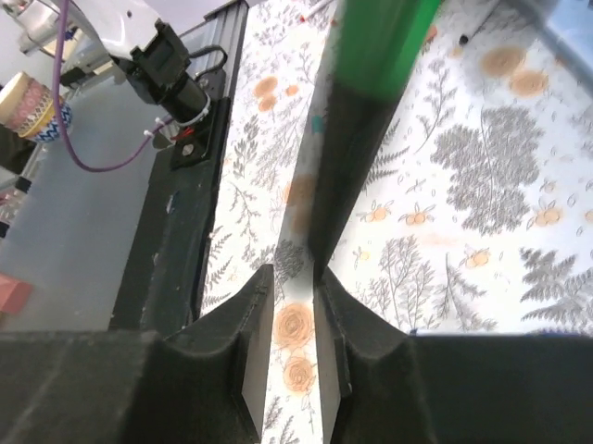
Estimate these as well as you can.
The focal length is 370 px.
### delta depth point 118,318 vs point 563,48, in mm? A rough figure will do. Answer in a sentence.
My estimate is 109mm.

